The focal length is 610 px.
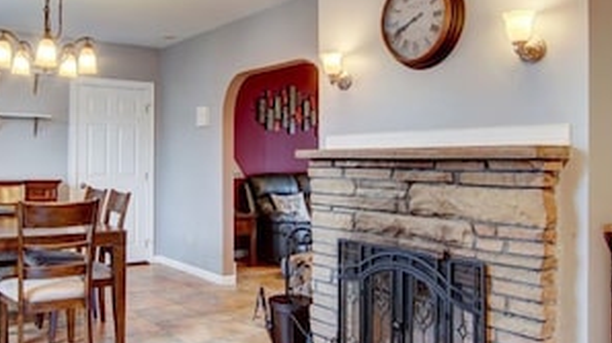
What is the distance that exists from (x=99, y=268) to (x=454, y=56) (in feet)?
8.35

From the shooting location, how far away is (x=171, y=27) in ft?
18.9

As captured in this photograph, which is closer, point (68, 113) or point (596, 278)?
point (596, 278)

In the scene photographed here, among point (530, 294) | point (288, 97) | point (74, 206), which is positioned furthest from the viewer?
point (288, 97)

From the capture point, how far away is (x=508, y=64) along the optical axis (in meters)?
2.76

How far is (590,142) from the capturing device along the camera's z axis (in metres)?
2.53

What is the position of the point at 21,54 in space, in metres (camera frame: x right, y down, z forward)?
(-1.83, -0.75, 3.75)

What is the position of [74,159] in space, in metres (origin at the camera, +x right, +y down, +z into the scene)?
(-2.44, -0.13, 6.25)

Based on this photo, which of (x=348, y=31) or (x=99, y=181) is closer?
(x=348, y=31)

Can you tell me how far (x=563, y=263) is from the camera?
260cm

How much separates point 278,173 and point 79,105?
2468 mm

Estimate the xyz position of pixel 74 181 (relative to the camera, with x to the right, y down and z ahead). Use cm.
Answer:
(-244, 11, 627)

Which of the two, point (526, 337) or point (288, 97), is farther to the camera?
point (288, 97)

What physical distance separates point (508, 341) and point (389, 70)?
57.6 inches

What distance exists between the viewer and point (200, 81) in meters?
6.12

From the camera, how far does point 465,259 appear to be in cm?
277

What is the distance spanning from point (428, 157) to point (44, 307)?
224 centimetres

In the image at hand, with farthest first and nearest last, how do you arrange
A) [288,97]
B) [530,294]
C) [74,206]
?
[288,97] → [74,206] → [530,294]

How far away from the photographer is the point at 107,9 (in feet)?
16.4

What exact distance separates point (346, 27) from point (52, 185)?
144 inches

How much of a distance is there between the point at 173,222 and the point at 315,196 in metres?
3.37

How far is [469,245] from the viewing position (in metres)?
2.76

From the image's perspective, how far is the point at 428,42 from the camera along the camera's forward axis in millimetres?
3035
